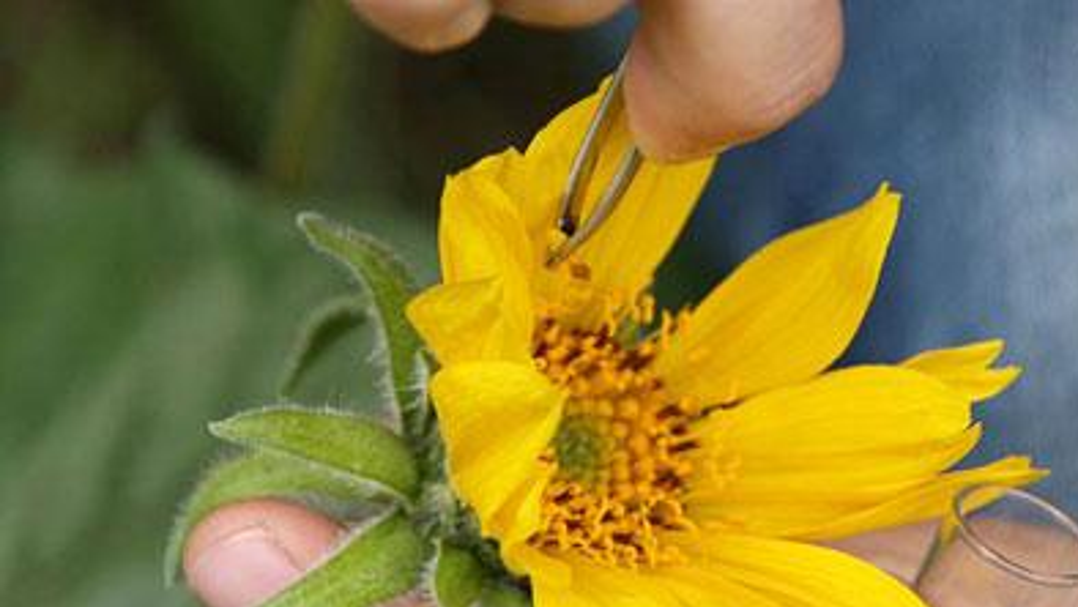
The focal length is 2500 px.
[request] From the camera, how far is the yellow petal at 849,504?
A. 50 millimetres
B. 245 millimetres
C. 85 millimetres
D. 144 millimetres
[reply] B
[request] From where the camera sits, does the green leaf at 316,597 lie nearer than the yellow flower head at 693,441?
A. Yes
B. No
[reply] A
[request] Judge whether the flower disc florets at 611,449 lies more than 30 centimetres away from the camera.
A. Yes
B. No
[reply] B
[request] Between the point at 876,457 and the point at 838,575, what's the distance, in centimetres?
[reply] 1.4 centimetres
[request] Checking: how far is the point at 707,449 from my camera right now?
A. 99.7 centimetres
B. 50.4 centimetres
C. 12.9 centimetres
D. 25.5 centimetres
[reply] D
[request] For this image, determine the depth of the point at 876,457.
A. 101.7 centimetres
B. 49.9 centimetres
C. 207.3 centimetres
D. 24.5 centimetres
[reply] D
